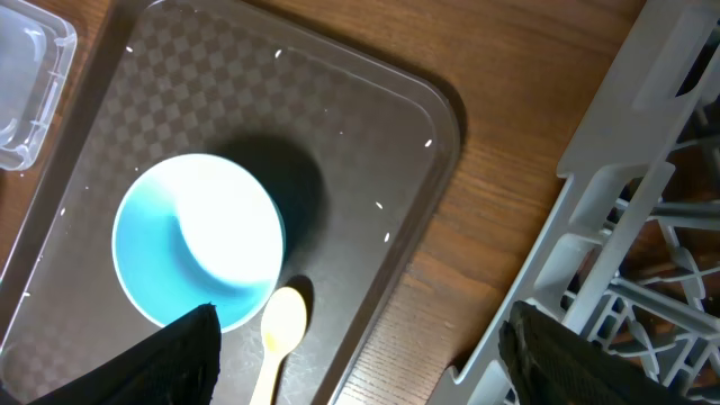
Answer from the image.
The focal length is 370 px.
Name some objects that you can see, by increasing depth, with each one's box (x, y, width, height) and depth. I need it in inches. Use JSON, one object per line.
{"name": "gray dish rack", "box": [429, 0, 291, 405], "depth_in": 7.0}
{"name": "brown tray", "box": [0, 0, 459, 404], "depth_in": 10.8}
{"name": "wooden spoon", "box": [250, 287, 57, 118], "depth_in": 10.8}
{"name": "blue bowl", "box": [112, 154, 173, 178], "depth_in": 11.5}
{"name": "clear plastic container", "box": [0, 0, 78, 170], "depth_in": 12.3}

